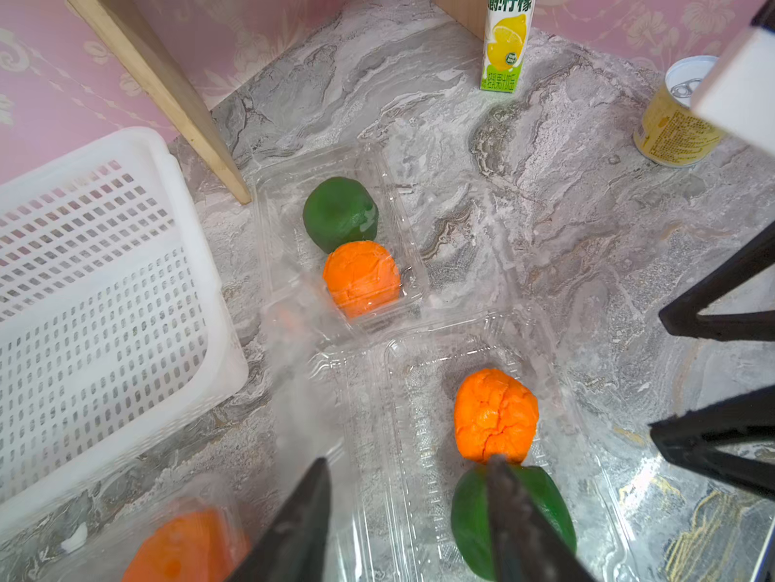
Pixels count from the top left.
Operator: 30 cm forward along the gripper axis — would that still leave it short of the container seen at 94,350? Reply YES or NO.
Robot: NO
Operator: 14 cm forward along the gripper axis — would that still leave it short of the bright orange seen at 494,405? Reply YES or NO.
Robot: NO
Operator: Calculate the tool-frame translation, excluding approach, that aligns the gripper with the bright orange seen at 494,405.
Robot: 6.0 cm right, 8.4 cm down
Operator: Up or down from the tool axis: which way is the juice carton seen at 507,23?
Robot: Up
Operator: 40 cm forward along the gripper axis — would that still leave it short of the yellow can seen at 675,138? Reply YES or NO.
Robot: NO
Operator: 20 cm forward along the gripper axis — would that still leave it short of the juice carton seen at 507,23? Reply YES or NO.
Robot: YES
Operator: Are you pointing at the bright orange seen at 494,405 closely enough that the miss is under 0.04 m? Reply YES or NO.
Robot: NO
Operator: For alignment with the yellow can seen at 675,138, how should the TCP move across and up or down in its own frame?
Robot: 26.3 cm right, 6.4 cm up
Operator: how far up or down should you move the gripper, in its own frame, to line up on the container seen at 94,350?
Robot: 11.3 cm down
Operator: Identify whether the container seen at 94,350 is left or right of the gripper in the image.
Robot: Left
